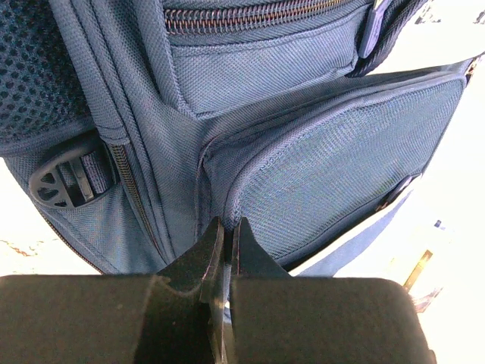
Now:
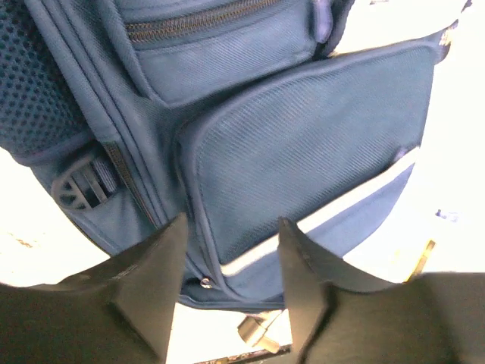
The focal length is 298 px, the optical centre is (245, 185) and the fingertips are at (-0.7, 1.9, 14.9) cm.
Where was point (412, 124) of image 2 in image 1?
[423, 154]
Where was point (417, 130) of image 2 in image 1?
[425, 159]
